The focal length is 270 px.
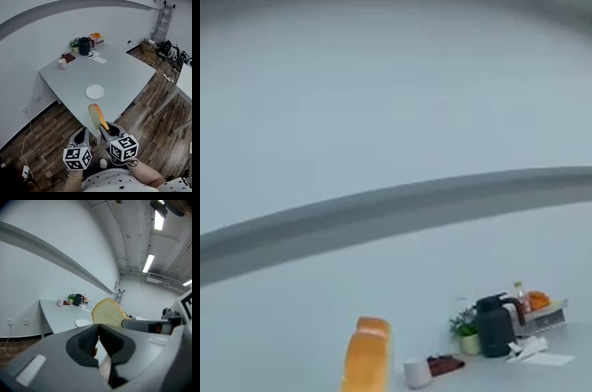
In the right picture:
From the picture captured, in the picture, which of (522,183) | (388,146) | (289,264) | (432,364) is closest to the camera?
(432,364)

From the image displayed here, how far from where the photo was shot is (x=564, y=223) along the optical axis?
4.710 ft

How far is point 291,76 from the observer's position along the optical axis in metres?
1.231

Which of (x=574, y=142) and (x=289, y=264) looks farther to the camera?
(x=574, y=142)

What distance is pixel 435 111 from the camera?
1.317m

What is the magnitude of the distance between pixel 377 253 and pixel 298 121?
635 mm

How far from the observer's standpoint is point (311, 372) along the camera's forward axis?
2.769 feet

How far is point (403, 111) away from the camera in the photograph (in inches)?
50.15

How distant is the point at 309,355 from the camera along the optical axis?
87.3cm

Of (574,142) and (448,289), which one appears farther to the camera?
(574,142)

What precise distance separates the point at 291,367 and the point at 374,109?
1.126 m

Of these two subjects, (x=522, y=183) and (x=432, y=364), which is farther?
(x=522, y=183)

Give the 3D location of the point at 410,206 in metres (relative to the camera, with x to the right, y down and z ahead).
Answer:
(0.063, 0.046, 1.234)

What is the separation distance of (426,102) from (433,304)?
0.908m

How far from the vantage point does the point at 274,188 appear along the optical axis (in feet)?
3.275

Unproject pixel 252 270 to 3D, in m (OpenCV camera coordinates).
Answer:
(-0.564, 0.262, 0.967)

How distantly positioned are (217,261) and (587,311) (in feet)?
5.972

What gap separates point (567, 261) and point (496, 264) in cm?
46.2

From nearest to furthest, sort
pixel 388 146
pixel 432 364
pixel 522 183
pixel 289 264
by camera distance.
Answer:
pixel 432 364, pixel 289 264, pixel 388 146, pixel 522 183

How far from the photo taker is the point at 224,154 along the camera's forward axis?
1.012 m

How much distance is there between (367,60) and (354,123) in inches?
15.72

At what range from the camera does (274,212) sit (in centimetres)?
95.6

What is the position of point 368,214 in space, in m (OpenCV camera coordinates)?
(-0.114, 0.074, 1.175)
